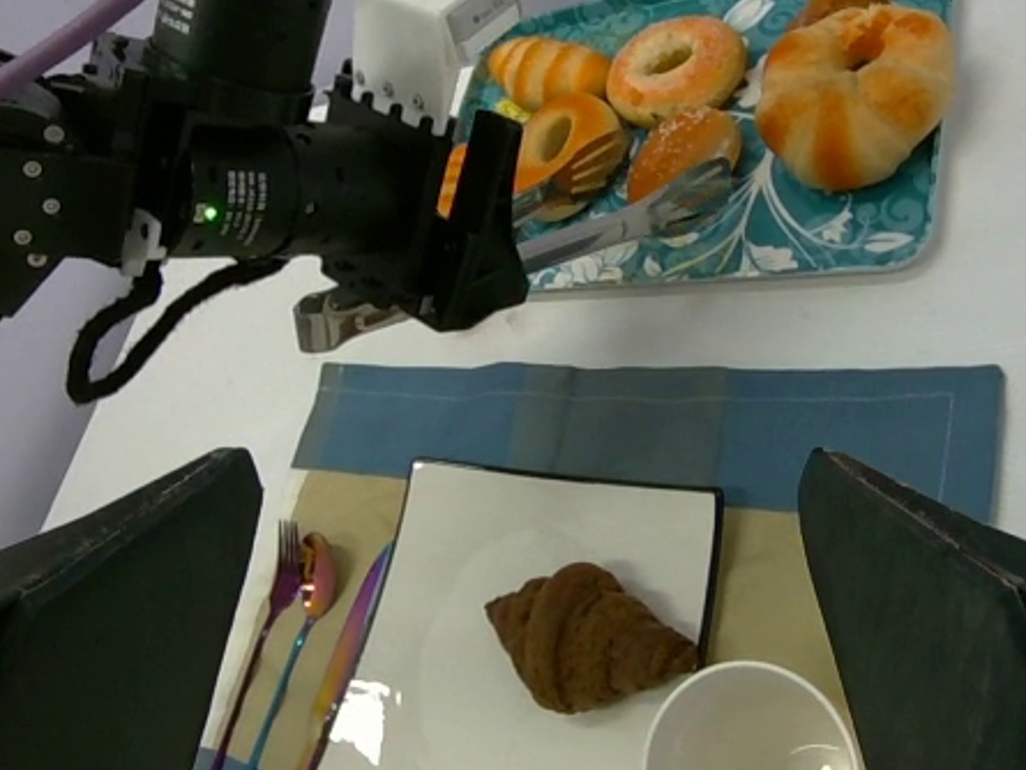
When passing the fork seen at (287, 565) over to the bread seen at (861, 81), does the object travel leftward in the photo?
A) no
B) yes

A)

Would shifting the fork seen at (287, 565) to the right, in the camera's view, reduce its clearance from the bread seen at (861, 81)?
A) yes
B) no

A)

